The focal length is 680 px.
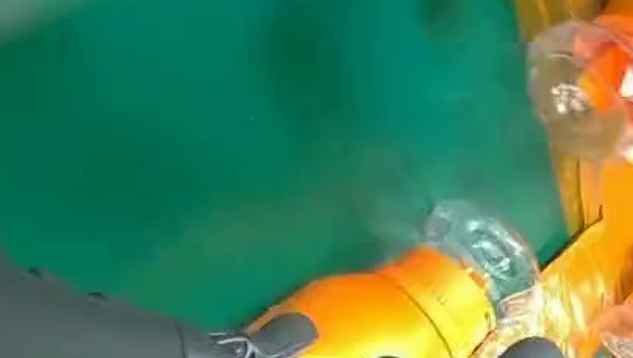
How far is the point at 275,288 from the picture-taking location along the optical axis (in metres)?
0.27

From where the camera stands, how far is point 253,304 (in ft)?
0.89

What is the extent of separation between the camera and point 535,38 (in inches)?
10.82

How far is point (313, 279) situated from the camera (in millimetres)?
282

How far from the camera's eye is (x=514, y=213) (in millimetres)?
352

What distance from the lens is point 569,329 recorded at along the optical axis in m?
0.42
